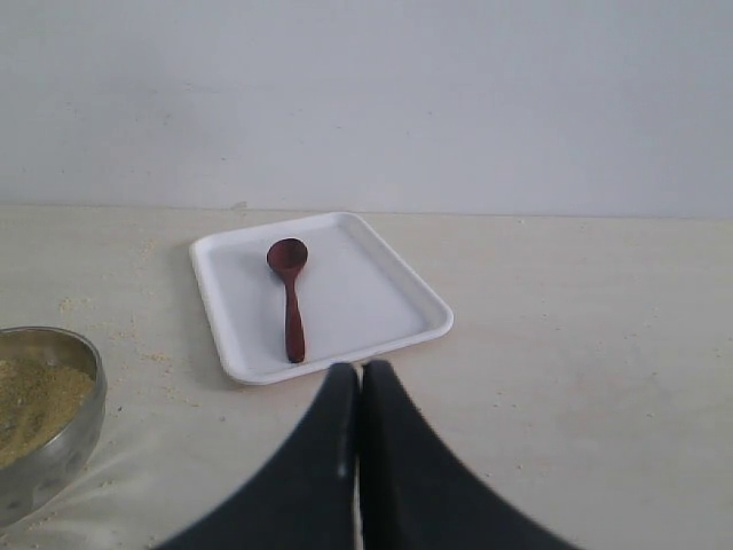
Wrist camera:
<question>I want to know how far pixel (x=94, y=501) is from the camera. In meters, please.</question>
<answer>0.34</answer>
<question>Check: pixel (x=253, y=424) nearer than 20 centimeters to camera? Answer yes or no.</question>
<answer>No</answer>
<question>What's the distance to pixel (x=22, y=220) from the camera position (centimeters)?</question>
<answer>69</answer>
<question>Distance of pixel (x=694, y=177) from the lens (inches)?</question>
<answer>25</answer>
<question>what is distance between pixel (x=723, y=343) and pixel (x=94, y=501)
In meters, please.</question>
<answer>0.48</answer>
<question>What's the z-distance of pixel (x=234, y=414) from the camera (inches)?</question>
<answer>16</answer>
